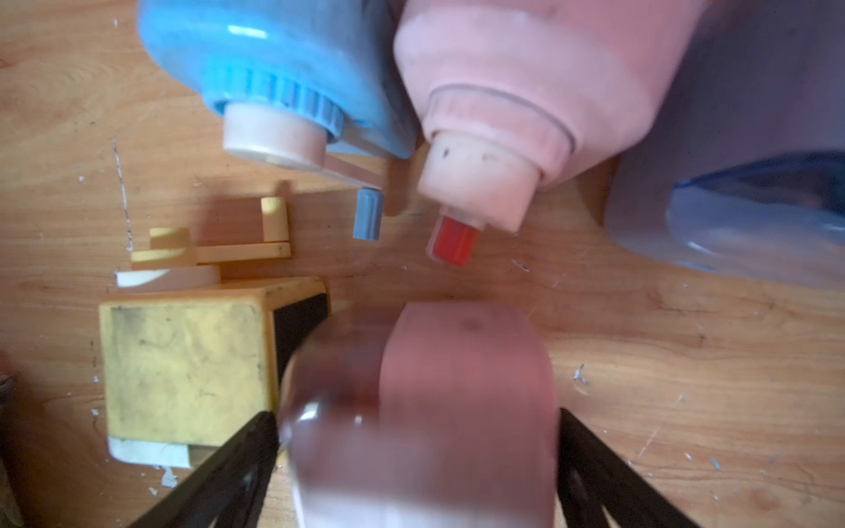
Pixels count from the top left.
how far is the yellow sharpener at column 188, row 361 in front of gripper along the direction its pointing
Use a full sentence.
Along where the gripper points, the separation between its tips and the yellow sharpener at column 188, row 361 is 1.2 cm.
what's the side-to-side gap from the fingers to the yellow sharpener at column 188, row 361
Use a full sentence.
The arm's lateral step to align the jaws with the yellow sharpener at column 188, row 361 is 7.7 cm to the left.
